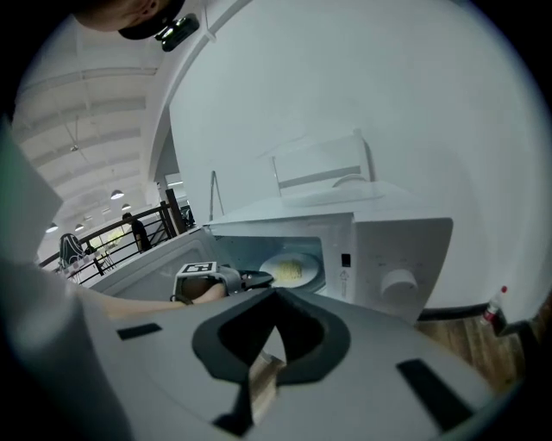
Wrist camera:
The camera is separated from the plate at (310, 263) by 38 centimeters.
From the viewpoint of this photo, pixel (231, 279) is 20 centimeters away.
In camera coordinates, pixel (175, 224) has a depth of 202 centimeters.
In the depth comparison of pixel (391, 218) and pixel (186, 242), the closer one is pixel (391, 218).
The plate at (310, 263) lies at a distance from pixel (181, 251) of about 35 centimeters.
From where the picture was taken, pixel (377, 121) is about 28 centimeters away.
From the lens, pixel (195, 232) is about 29 centimeters away.
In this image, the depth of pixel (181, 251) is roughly 26 centimeters.
